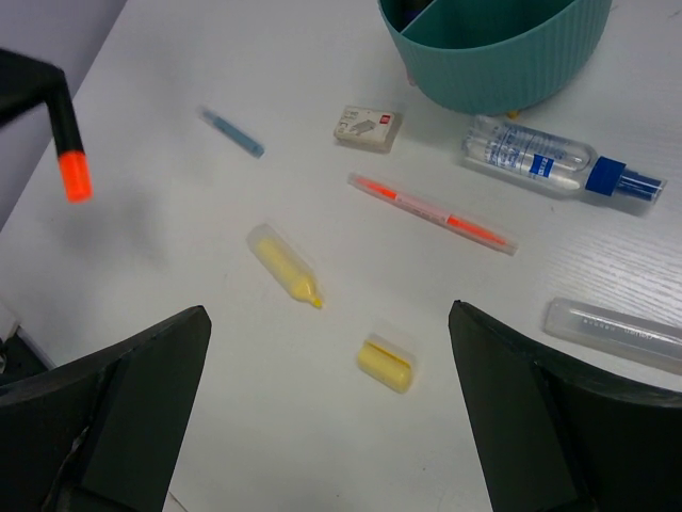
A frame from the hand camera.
greater camera distance (pixel column 239, row 250, the blue cap at column 604, row 176) - pixel column 239, row 250
camera depth of pixel column 174, row 207 - 46.3 centimeters
pixel column 113, row 227 depth value - 50.1 centimeters
the small yellow cap at column 386, row 365 z-depth - 30.2 centimeters
